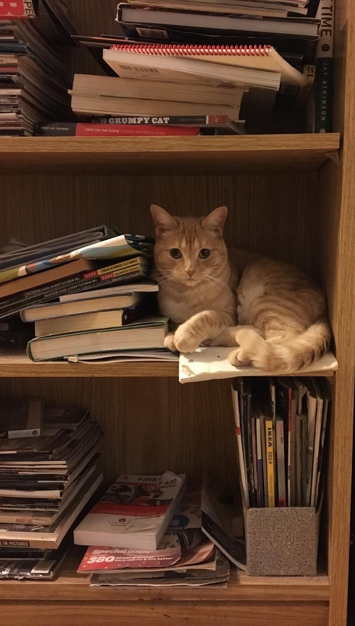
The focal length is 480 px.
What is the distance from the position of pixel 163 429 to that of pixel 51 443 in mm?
321

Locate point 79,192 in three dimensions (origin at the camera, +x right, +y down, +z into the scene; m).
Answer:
(-0.25, -0.31, 1.24)

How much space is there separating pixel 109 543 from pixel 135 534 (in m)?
0.06

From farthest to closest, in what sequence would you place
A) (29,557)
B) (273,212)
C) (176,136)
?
(273,212)
(29,557)
(176,136)

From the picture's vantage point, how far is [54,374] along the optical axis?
93 centimetres

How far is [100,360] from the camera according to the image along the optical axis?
935 mm

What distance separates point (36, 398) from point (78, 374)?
16.5 inches

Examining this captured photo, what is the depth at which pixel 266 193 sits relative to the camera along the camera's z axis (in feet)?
3.98

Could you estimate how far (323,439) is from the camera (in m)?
0.95

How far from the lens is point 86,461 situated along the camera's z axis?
1162 millimetres

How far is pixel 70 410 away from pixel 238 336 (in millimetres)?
568

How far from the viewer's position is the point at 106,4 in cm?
117

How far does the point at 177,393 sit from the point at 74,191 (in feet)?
1.93

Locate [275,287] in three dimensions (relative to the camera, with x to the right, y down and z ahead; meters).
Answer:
(0.22, -0.06, 1.08)

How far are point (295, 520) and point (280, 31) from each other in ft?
3.01

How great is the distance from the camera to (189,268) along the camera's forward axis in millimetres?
1093

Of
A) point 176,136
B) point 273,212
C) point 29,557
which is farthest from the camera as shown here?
point 273,212

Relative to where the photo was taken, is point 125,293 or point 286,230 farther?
point 286,230

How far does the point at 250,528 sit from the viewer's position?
3.14 ft

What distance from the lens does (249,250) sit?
1233 mm

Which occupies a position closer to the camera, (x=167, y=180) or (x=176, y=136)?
(x=176, y=136)

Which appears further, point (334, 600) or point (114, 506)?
point (114, 506)

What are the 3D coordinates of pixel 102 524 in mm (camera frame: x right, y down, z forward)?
(-161, 457, 1044)
